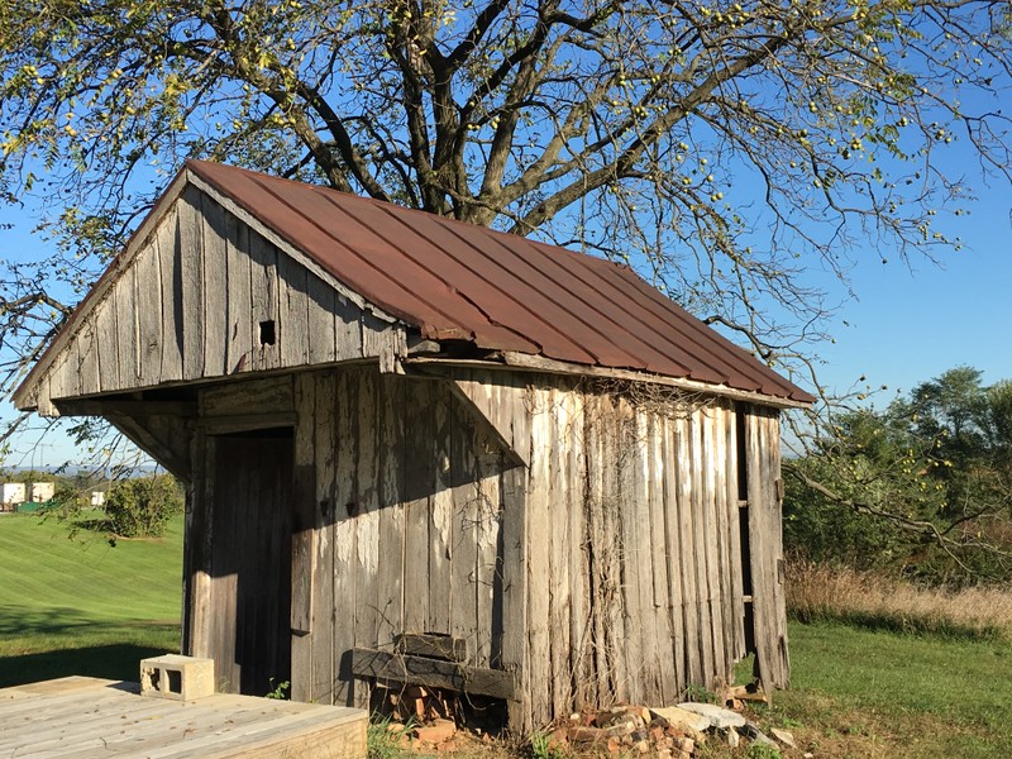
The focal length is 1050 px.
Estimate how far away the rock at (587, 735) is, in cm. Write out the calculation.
Endpoints: (568, 734), (605, 734)
Actual span ≈ 24.7 cm
Apparent span = 605 - 568 = 37 px
Distance = focal length · actual span / apparent span = 1050 · 24.7 / 37 = 700.9 cm
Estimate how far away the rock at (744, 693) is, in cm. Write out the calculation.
Endpoints: (725, 695), (766, 695)
Actual span ≈ 37.0 cm
Apparent span = 766 - 725 = 41 px
Distance = focal length · actual span / apparent span = 1050 · 37.0 / 41 = 947.6 cm
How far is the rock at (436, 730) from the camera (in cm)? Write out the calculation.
Endpoints: (416, 736), (457, 729)
Actual span ≈ 27.2 cm
Apparent span = √((457 - 416)² + (736 - 729)²) = 42 px
Distance = focal length · actual span / apparent span = 1050 · 27.2 / 42 = 680.0 cm
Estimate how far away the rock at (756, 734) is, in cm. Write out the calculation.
Endpoints: (741, 725), (777, 748)
Actual span ≈ 30.4 cm
Apparent span = √((777 - 741)² + (748 - 725)²) = 43 px
Distance = focal length · actual span / apparent span = 1050 · 30.4 / 43 = 742.3 cm
